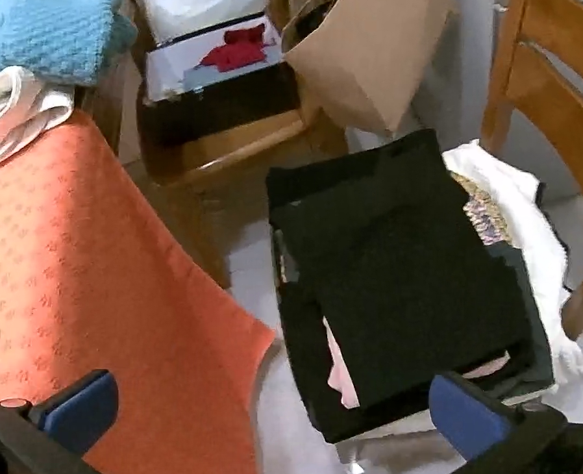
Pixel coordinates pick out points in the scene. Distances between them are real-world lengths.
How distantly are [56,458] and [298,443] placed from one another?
107.0 cm

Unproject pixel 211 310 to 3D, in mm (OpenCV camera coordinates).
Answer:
(-151, 137, 900)

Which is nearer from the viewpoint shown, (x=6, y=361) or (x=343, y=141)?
(x=6, y=361)

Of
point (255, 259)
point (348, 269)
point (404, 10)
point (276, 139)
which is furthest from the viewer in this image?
point (255, 259)

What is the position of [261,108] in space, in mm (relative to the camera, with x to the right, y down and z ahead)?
(-61, -265, 979)

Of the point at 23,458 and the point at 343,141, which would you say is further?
the point at 343,141

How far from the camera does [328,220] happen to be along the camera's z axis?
2.004 feet

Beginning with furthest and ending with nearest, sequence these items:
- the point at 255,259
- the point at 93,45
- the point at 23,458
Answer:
the point at 255,259, the point at 93,45, the point at 23,458

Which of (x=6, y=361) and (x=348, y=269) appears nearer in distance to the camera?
(x=6, y=361)

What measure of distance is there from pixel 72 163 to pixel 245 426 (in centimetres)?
72.5

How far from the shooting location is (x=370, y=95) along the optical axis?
773mm

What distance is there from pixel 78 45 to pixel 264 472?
3.110 feet

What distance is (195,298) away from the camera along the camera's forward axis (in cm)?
85.8

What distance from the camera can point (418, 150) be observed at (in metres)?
0.667

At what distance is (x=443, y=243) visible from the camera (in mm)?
557

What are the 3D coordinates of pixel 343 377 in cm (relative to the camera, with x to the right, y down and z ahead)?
(5.8, 15.4, 51.6)

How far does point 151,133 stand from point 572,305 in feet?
2.843

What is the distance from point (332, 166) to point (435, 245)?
237 millimetres

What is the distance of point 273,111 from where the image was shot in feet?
3.237

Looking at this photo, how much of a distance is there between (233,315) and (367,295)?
0.479 metres

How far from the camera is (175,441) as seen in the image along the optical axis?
1.968ft

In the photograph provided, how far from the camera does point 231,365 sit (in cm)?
99.1

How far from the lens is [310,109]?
0.967m
